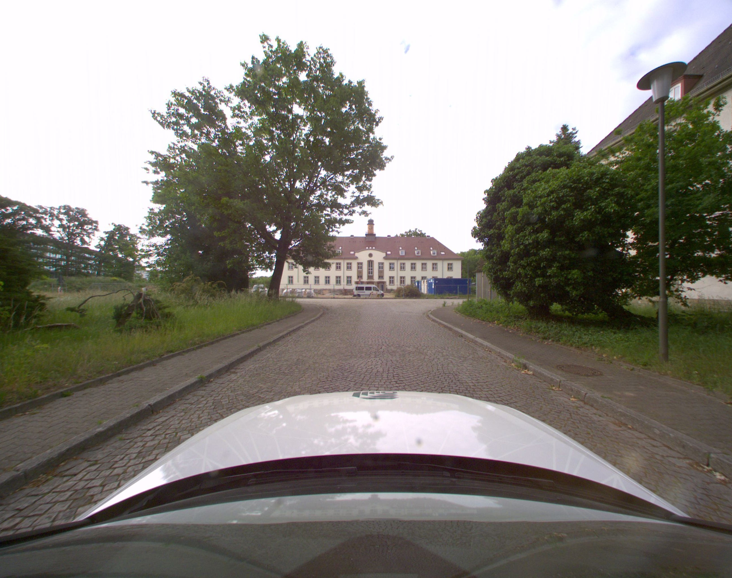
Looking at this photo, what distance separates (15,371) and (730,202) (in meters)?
13.2

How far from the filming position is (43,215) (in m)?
77.4

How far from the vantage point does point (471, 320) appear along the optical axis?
40.9 ft

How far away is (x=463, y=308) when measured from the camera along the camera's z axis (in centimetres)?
1539

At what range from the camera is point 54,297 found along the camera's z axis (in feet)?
31.1

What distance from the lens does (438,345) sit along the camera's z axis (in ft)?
24.4

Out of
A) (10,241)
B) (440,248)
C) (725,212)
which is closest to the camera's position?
(725,212)

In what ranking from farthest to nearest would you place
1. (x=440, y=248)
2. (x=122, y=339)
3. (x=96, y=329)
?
(x=440, y=248)
(x=96, y=329)
(x=122, y=339)

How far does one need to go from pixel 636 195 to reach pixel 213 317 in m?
12.9

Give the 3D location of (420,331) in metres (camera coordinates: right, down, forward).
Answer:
(1.77, 1.55, 9.76)

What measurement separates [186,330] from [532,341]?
9679 millimetres

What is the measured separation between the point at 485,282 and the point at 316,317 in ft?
43.2

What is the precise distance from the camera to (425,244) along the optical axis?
80.0 m

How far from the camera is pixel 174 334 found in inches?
267

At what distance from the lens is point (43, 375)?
13.4 ft

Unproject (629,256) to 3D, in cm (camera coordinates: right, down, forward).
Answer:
(920, -108, 977)

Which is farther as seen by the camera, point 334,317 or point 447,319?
point 334,317

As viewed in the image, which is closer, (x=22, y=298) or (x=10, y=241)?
(x=22, y=298)

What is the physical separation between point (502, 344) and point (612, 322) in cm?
410

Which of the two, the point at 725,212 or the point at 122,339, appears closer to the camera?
the point at 122,339

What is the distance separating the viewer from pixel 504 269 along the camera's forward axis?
10.3 meters

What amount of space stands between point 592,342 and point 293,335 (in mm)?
8215

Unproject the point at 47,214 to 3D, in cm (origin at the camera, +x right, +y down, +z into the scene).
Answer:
(-9208, -2050, 7798)
